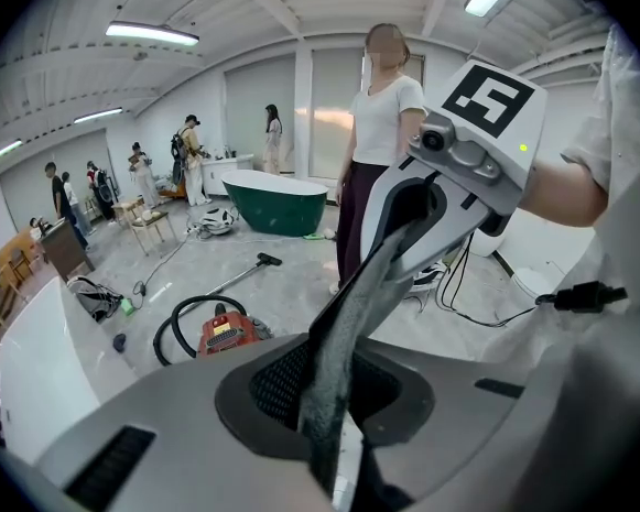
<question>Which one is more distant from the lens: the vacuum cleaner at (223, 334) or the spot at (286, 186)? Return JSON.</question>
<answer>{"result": "spot at (286, 186)"}</answer>
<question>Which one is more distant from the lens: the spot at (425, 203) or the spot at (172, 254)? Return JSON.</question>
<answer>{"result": "spot at (172, 254)"}</answer>
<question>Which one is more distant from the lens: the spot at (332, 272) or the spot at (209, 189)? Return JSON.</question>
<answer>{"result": "spot at (209, 189)"}</answer>
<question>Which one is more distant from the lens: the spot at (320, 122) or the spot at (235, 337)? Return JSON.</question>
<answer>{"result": "spot at (320, 122)"}</answer>
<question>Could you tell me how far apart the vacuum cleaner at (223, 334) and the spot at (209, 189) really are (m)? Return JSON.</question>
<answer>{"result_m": 3.41}</answer>
